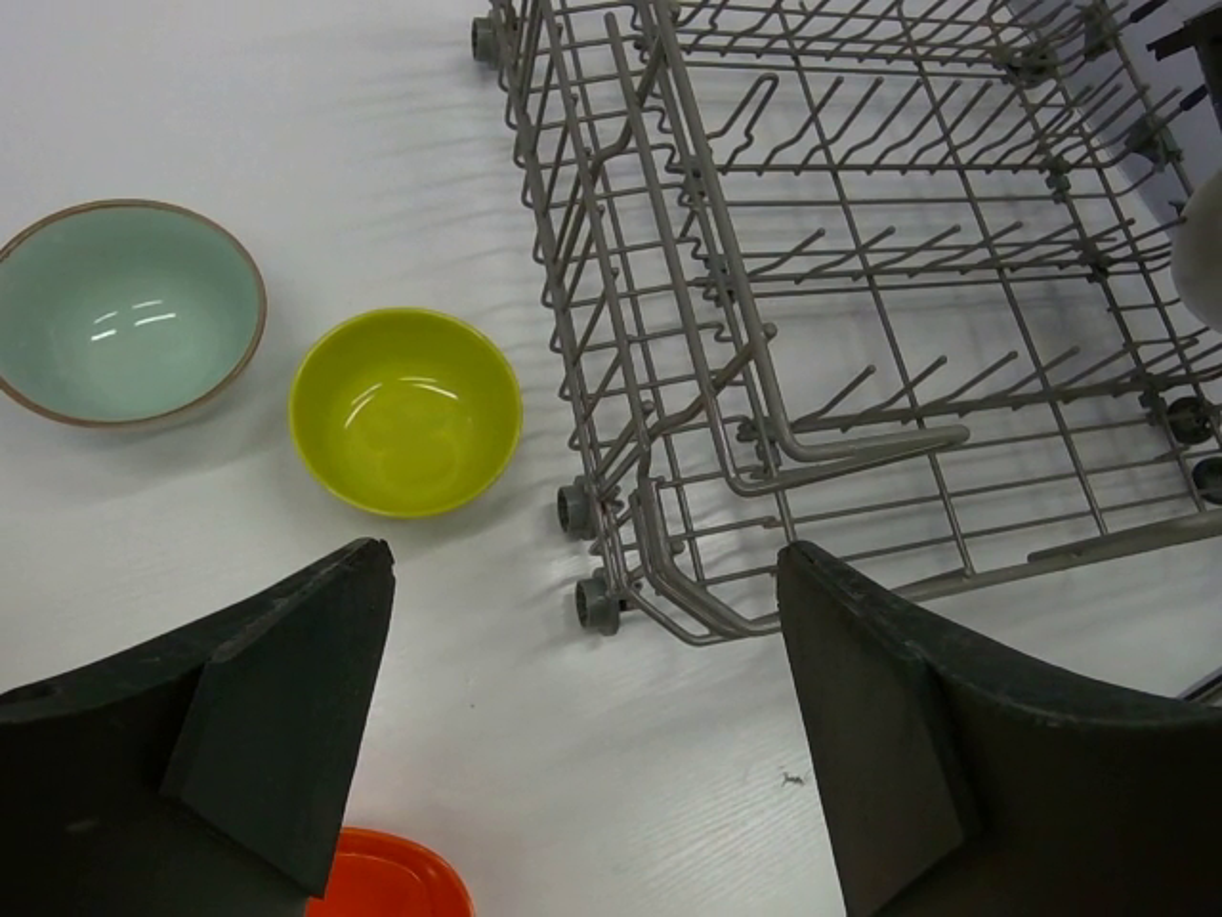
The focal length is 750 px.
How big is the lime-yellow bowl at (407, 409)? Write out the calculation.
Real size ≈ 11.3 cm
Edge pixels: (289, 413), (522, 413)
Size in the image = 522 − 289 = 233 px
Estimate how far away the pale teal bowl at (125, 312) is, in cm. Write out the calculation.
Real size ≈ 10.7 cm
Edge pixels: (132, 201), (132, 421)
Size in the image = 421 − 201 = 220 px
Distance = focal length × real size / size in the image = 750 × 10.7 / 220 = 36.5 cm
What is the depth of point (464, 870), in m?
0.353
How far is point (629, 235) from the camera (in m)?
0.477
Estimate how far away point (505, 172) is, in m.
0.492
